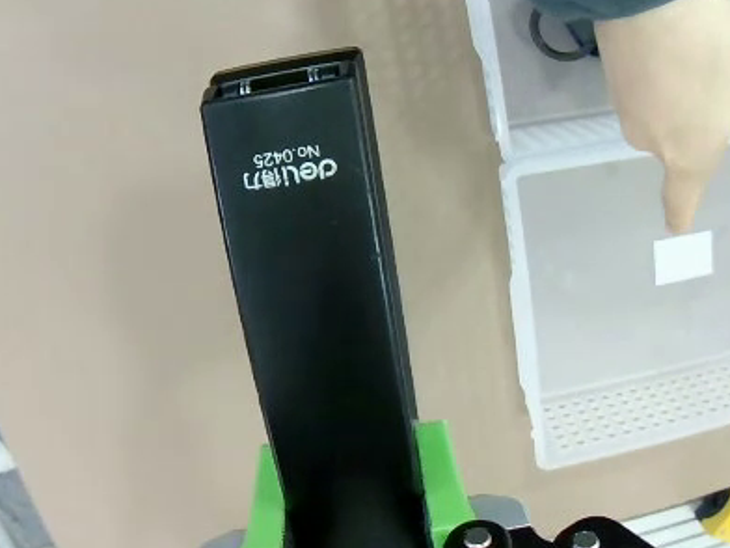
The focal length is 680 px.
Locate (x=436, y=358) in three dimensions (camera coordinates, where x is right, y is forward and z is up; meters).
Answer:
(0.054, 0.499, -0.063)

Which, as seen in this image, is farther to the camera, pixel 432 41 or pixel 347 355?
pixel 432 41

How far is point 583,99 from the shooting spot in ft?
1.45

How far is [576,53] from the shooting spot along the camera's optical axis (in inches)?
15.21

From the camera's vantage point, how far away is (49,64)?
0.42 m

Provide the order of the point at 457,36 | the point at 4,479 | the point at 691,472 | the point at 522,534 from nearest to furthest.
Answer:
1. the point at 522,534
2. the point at 457,36
3. the point at 691,472
4. the point at 4,479

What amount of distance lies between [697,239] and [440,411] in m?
0.24

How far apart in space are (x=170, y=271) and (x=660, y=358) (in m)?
0.38

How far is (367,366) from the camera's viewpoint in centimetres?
11.9

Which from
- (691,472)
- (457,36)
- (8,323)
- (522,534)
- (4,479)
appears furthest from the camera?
(4,479)

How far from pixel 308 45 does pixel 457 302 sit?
208 millimetres

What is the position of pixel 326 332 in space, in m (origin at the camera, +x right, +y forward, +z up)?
(-0.007, 0.117, -0.010)

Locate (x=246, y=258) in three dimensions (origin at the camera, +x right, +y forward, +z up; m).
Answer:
(-0.020, 0.114, 0.003)

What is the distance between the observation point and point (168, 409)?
0.51 m

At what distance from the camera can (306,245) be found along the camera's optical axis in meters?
0.11

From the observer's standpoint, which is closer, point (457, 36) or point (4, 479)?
point (457, 36)

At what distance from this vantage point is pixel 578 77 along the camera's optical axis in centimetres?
43.7

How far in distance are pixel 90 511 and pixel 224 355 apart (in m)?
0.21

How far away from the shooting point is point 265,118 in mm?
108

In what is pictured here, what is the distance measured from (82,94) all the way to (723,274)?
498 mm

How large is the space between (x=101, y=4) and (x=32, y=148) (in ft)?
0.38

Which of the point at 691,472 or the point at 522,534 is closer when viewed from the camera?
the point at 522,534

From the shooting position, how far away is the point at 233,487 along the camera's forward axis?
0.53 metres
